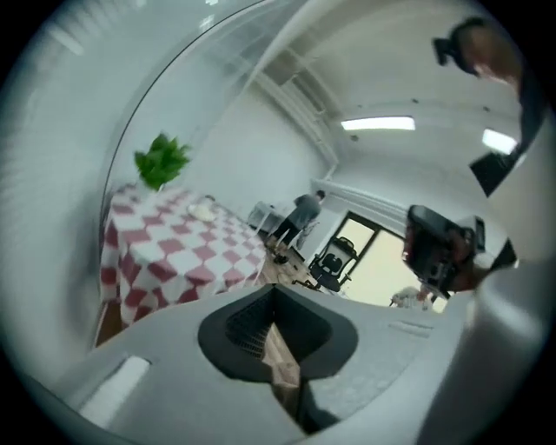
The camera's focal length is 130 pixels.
What's the distance from my viewpoint to pixel 323,277?
Approx. 1.714 m.
For this image, is pixel 190,124 less than 2 m away from the camera?
Yes.
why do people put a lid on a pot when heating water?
It keeps the heat in, so the water boils faster.
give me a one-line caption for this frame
A tilted fisheye view from a gripper in a bright white room, with a person standing in the background.
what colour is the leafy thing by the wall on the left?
It's green.
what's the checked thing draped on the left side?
a tablecloth
For this image, determine the depth of pixel 228,247.
Approx. 0.529 m.
In terms of depth, which comes first from the camera: the table at 165,253 or the spot at 202,210?
The table.
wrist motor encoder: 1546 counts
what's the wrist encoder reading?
1546 counts
